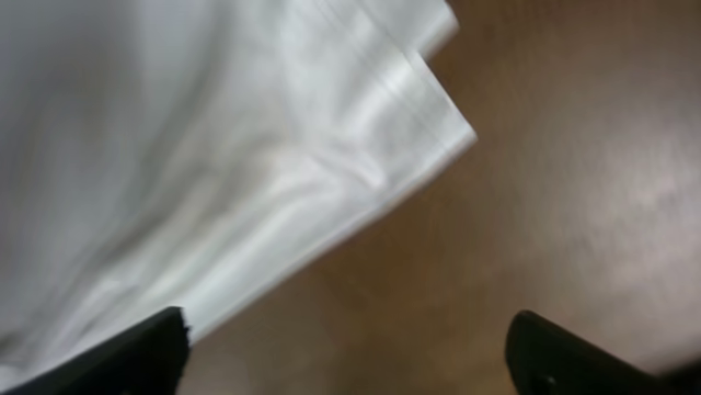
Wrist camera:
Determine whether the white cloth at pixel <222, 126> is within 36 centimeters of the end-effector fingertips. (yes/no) Yes
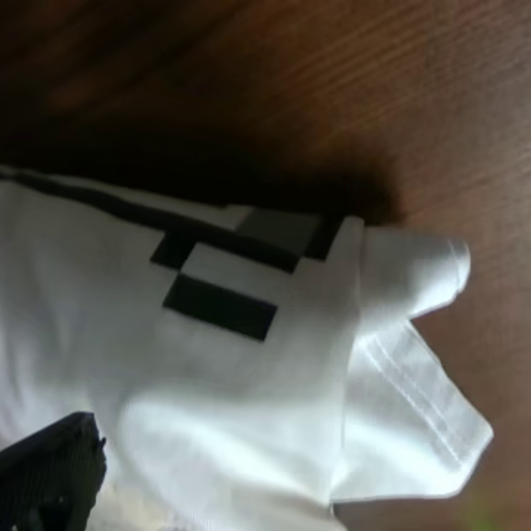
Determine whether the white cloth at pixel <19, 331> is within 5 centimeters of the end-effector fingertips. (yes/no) No
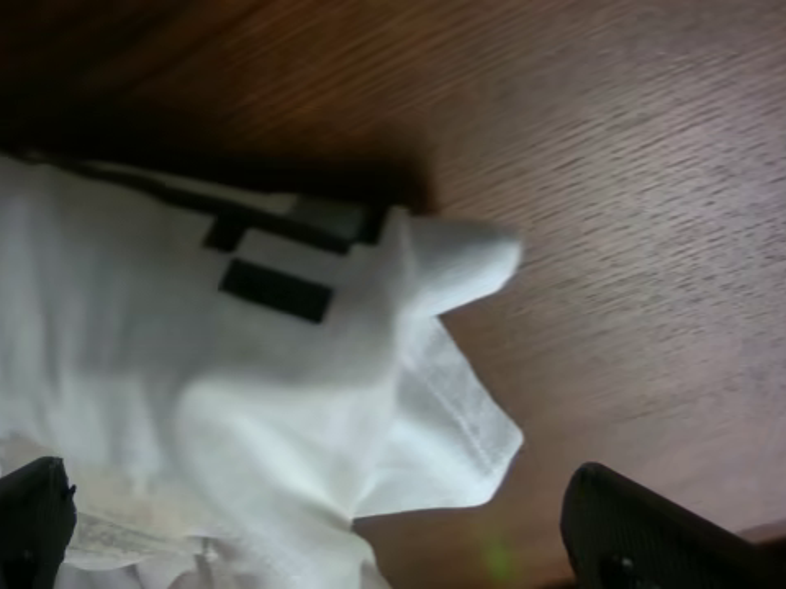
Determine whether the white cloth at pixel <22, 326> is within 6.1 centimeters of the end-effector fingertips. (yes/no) No
